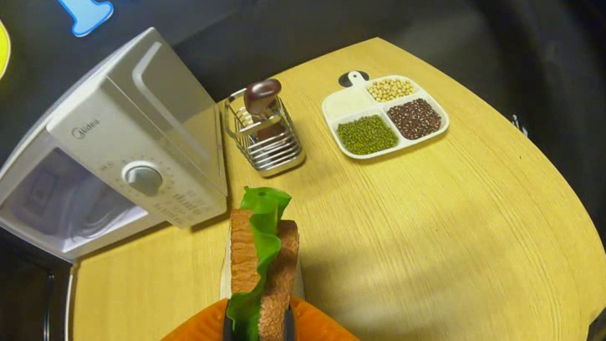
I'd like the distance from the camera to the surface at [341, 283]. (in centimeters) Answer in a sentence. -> The surface at [341, 283] lies at roughly 23.7 cm from the camera.
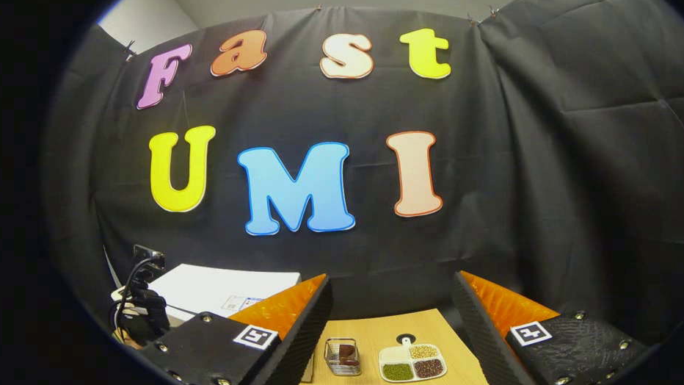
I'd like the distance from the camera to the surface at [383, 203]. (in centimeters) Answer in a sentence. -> The surface at [383, 203] lies at roughly 70.4 cm from the camera.
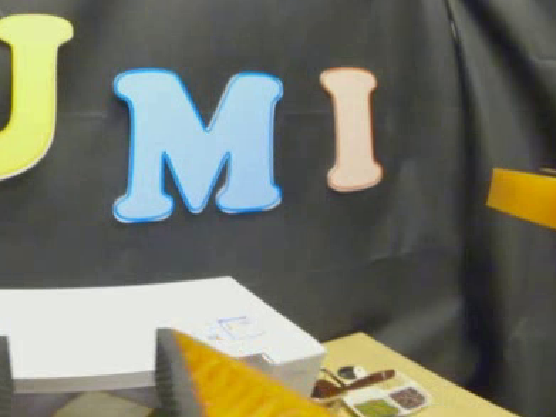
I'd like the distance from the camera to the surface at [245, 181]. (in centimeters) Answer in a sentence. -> The surface at [245, 181] lies at roughly 92.3 cm from the camera.
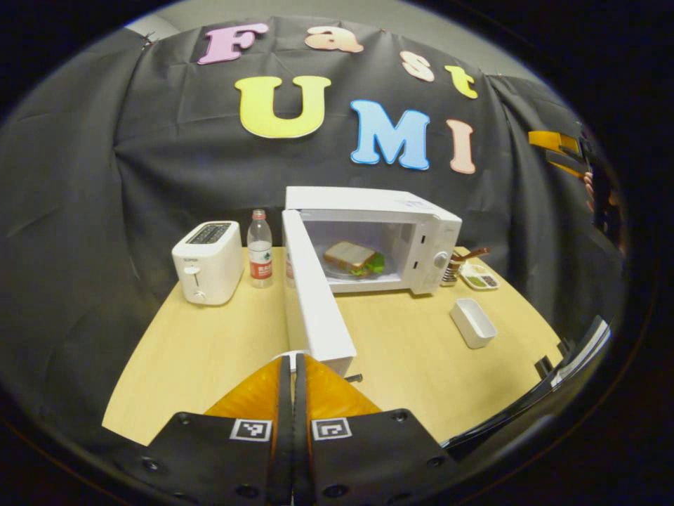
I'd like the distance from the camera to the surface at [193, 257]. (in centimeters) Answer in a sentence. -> The surface at [193, 257] lies at roughly 41.4 cm from the camera.
